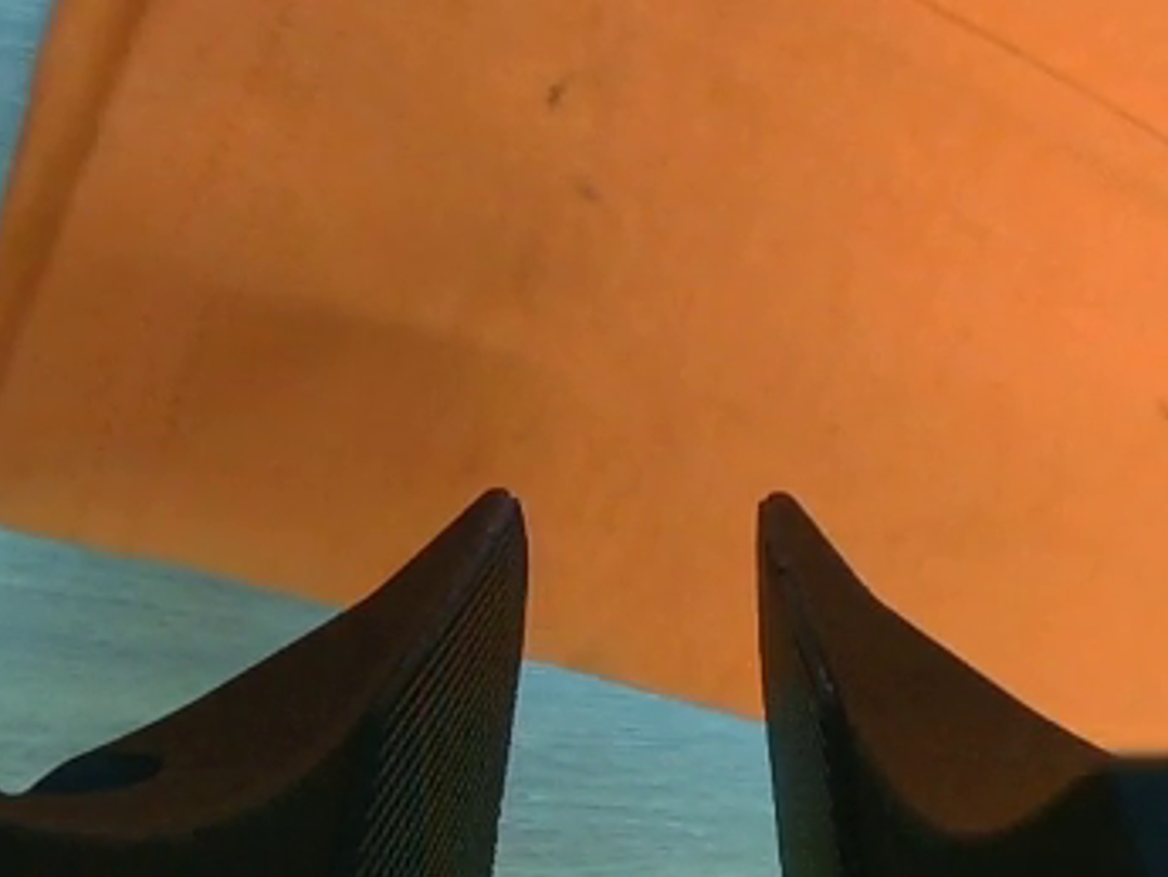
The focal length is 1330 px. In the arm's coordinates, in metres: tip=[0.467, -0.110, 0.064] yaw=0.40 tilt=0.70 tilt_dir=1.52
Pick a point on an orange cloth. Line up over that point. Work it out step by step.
Orange cloth: pixel (834, 18)
Where the gripper would land: (543, 421)
Gap right in the picture ≈ 0.043 m
Gap up in the picture ≈ 0.056 m
Picture right, in the arm's axes = (cos(yaw), sin(yaw)) = (cos(0.40), sin(0.40)) = (0.921, 0.389)
Picture up, in the arm's axes = (-sin(yaw), cos(yaw)) = (-0.389, 0.921)
Move = gap right · picture right + gap up · picture up = 0.043 · (0.921, 0.389) + 0.056 · (-0.389, 0.921) = (0.018, 0.068) m
New position = tip + move = (0.467, -0.110) + (0.018, 0.068) = (0.485, -0.042) m
Length of the move = √(0.018² + 0.068²) = 0.070 m
Lined up already (within 0.02 m)? 0.070 ≥ 0.02, so no
